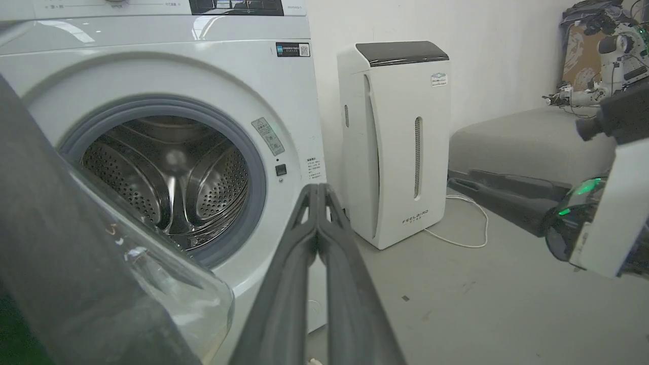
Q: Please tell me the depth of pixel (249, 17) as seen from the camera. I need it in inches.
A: About 16.4 inches.
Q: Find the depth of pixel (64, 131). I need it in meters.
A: 0.345 meters, roughly.
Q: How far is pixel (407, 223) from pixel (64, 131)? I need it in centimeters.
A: approx 100.5 centimeters
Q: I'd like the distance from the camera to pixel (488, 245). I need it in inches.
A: 36.9 inches, roughly.
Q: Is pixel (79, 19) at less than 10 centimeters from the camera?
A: No
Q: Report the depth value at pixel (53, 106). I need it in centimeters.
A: Depth: 33.3 centimeters.
